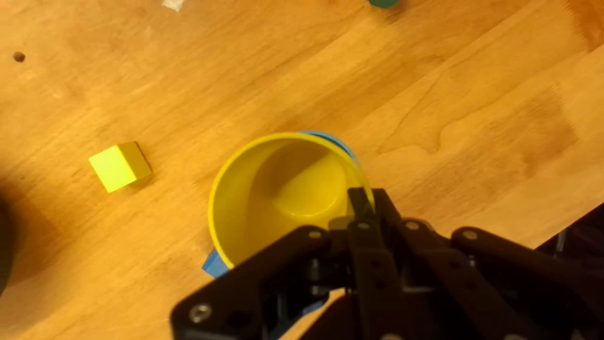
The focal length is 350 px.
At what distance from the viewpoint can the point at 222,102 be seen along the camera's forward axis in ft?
1.07

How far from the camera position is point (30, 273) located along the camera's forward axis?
1.108 ft

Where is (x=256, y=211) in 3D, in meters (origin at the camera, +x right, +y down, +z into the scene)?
(-0.029, 0.025, 0.217)

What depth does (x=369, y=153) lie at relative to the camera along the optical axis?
34.5cm

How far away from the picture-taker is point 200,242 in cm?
34.6

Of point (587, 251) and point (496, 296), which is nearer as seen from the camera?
point (496, 296)

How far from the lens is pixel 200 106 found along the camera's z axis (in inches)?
12.83

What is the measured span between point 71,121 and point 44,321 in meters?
0.20

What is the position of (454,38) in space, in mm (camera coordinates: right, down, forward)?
(146, -129, 334)

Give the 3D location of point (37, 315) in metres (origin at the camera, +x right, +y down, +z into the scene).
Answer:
(-0.264, 0.143, 0.345)

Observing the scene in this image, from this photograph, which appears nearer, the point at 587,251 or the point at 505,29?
the point at 505,29

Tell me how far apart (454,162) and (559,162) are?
0.371 feet

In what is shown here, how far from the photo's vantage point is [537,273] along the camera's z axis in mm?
101

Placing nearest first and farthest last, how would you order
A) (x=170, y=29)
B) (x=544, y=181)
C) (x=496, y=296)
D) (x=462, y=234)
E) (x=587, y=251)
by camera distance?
(x=496, y=296) → (x=462, y=234) → (x=170, y=29) → (x=544, y=181) → (x=587, y=251)

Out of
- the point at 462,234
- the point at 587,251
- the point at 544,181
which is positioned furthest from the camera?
the point at 587,251

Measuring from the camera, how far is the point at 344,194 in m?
0.23

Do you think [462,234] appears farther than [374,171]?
No

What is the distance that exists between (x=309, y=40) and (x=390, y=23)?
7.9 cm

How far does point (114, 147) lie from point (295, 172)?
0.17m

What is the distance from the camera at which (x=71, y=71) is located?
313mm

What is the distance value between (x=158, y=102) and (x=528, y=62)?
361 millimetres

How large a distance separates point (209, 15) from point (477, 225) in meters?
0.34

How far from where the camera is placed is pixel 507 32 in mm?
337
